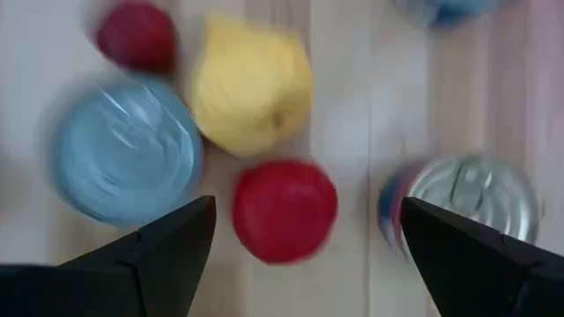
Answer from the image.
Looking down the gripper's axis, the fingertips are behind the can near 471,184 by 0.063 metres.
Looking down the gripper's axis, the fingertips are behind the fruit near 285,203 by 0.039 metres.
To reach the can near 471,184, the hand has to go right.
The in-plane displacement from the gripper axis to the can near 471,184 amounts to 0.105 metres right and 0.020 metres down.
